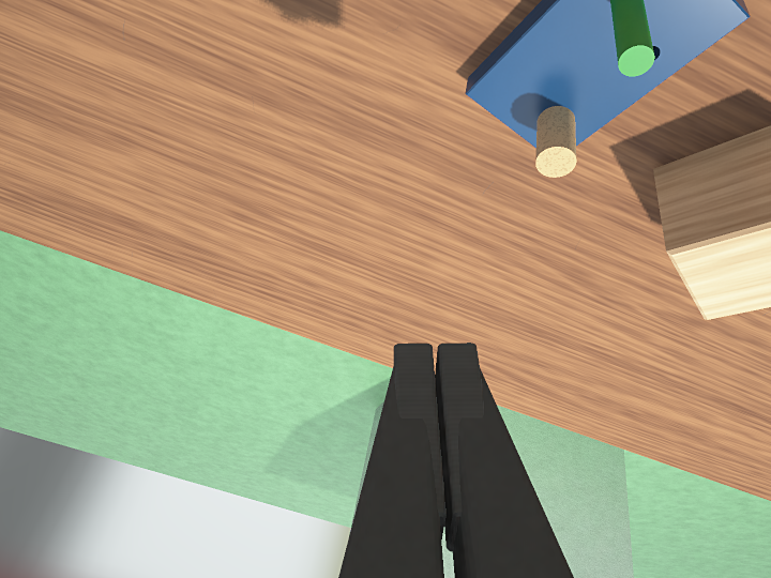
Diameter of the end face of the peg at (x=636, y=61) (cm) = 0.8
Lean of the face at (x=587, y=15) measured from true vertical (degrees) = 90
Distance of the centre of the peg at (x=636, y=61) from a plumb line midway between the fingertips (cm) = 5.1
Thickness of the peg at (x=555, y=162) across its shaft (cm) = 1.3
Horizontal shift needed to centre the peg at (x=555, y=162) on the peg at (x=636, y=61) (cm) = 4.4
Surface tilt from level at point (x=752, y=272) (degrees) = 0
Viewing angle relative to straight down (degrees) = 54
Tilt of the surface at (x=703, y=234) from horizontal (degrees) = 89
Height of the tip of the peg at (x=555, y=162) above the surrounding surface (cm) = 2.1
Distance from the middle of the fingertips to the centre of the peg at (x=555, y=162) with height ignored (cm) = 3.0
